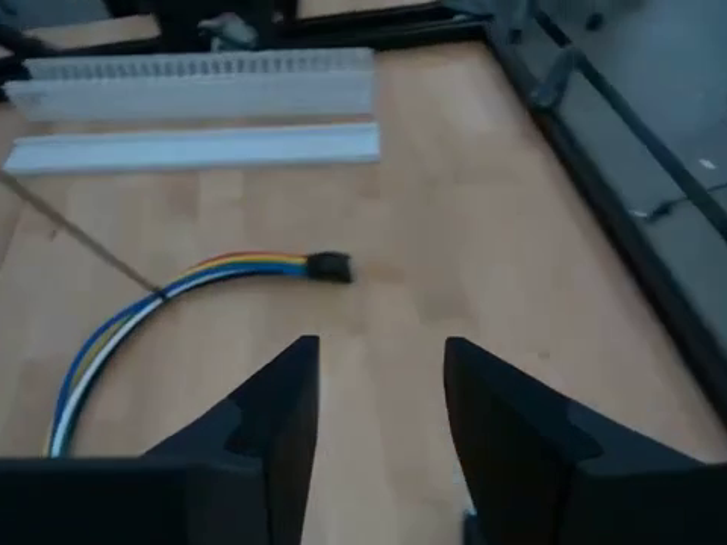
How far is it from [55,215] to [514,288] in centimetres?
41.9

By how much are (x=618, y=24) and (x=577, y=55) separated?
7.646 feet

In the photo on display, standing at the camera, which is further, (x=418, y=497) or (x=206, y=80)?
(x=206, y=80)

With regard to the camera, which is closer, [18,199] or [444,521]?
[444,521]

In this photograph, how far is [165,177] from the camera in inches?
18.73

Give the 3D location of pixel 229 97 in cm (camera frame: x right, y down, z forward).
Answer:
(-14.2, -18.5, 51.5)

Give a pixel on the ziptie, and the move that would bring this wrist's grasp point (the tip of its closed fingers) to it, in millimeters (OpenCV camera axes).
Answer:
[44, 212], offset (-307, -76, 339)

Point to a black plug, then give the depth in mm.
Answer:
[329,268], 393 mm

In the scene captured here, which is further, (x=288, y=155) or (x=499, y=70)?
(x=499, y=70)

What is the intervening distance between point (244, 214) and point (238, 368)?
0.505 feet

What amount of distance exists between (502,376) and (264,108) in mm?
496

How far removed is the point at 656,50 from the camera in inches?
88.50

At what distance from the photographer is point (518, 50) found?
1.878 ft

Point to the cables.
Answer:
[118, 329]

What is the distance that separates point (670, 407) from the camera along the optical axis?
1.130 feet

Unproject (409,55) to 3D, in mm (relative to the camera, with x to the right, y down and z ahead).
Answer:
(57, -271, 617)

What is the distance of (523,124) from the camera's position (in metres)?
0.521

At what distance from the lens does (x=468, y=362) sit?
91 millimetres

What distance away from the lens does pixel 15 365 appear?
1.168ft

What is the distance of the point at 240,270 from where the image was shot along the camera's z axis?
1.326ft
